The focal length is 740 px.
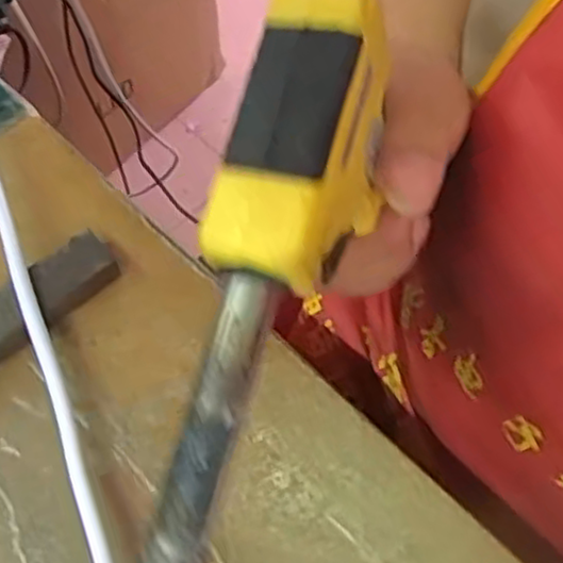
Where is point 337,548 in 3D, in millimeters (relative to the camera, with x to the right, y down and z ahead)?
(19, 89, 260)

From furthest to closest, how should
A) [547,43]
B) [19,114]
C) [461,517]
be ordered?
[19,114] > [461,517] > [547,43]

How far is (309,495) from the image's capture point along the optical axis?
0.268m

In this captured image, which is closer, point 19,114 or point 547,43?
point 547,43

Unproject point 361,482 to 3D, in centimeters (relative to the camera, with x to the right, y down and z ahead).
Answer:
(2.8, 7.0, 27.1)

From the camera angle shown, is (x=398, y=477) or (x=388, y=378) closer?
(x=398, y=477)

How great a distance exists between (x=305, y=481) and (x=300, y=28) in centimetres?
15.9

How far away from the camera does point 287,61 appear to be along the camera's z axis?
185 mm

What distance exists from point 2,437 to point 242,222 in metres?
0.150

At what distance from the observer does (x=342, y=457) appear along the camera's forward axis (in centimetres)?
27.4

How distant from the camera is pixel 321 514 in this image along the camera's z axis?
0.266 m

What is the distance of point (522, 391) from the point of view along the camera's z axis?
0.275 meters

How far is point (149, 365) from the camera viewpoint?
0.284 metres

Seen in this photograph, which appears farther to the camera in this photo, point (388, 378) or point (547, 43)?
point (388, 378)

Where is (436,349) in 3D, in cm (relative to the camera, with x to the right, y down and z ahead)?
(6.6, 2.8, 32.3)

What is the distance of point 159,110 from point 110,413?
3.106ft

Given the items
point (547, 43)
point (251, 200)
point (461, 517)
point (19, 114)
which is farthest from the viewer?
point (19, 114)

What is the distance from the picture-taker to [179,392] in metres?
0.281

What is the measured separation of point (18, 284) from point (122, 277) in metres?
0.041

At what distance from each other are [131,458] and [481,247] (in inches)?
5.86

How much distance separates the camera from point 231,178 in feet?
0.592

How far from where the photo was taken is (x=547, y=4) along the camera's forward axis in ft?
0.799

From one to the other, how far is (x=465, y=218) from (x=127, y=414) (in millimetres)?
146
